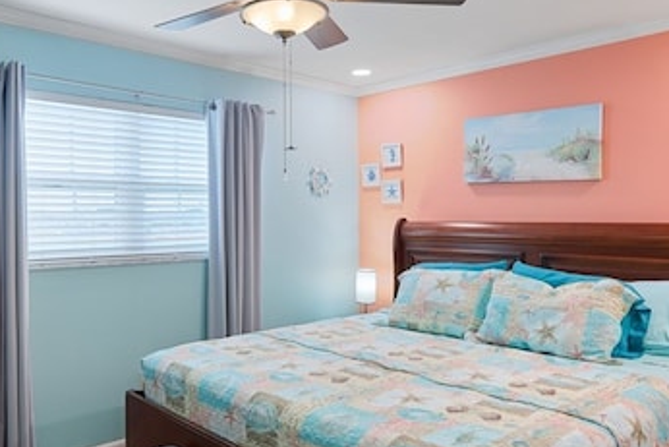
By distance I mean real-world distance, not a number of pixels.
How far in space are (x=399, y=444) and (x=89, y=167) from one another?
8.25ft

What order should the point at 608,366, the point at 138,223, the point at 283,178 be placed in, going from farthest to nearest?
the point at 283,178 > the point at 138,223 > the point at 608,366

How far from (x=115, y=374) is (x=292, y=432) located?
1.86 meters

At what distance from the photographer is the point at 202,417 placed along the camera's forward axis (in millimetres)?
2435

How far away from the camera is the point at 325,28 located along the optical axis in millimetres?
2416

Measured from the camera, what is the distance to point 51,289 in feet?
10.4

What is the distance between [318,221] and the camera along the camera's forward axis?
4.74 meters

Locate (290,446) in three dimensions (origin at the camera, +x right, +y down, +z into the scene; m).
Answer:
(-0.16, 0.79, 2.05)

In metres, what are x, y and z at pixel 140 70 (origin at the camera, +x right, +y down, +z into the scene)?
(-1.25, -0.98, 3.58)

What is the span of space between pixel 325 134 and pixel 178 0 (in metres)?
2.08

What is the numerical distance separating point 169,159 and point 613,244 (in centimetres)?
277

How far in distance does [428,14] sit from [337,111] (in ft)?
5.78

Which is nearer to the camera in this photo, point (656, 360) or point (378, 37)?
point (656, 360)

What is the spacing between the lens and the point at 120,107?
349 cm

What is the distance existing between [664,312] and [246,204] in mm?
2517

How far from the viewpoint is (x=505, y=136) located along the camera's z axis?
408 cm

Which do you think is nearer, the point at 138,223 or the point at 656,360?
the point at 656,360

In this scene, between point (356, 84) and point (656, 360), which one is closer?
point (656, 360)

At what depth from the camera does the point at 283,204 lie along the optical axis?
445 centimetres

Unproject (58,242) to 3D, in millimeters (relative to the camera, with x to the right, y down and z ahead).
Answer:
(-1614, 113, 3228)

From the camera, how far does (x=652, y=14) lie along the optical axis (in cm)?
333

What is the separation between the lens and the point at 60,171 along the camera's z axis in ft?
10.6

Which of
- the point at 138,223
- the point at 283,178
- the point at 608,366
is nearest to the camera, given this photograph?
the point at 608,366
